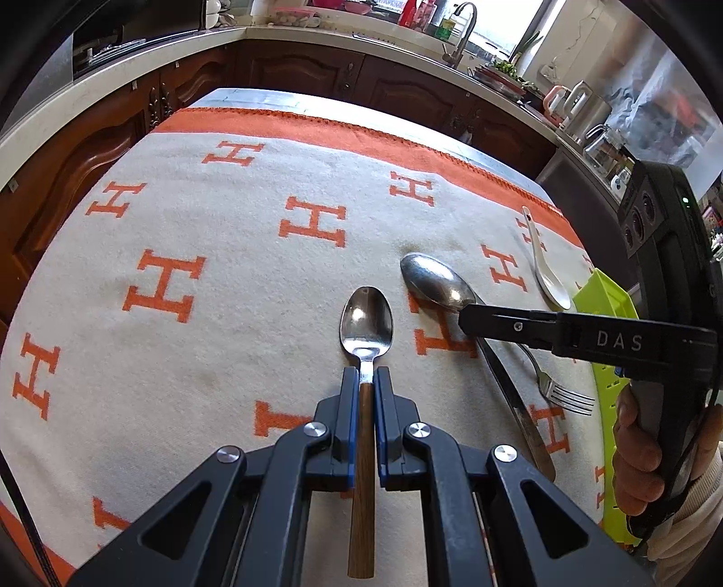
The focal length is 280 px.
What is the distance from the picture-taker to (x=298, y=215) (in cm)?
18.6

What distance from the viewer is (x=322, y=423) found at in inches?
3.24

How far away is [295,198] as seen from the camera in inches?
7.69

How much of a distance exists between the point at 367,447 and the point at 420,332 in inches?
3.35

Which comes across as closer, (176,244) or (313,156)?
(176,244)

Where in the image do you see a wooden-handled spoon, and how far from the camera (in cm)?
(367, 325), 14.9 cm

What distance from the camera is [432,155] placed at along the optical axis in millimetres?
311

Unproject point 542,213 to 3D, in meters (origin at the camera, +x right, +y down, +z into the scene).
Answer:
(0.292, -0.149, 0.358)

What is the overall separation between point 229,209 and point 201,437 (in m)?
0.15

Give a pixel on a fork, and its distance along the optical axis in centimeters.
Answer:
(558, 389), 17.6 centimeters

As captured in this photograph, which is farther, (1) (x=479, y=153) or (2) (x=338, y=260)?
(1) (x=479, y=153)

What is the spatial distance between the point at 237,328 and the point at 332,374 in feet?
0.18

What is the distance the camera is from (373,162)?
257 millimetres

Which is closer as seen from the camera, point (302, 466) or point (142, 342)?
point (302, 466)

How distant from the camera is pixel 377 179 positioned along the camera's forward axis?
0.793 ft

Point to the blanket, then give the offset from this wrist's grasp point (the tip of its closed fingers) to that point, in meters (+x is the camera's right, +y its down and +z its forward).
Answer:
(204, 226), offset (-0.103, -0.088, 0.028)

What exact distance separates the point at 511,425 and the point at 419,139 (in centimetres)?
38.0

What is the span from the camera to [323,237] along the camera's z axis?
18.2 cm

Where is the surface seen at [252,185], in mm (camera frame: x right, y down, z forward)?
(-84, -95, 191)

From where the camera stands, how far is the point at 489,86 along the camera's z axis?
2.342 feet
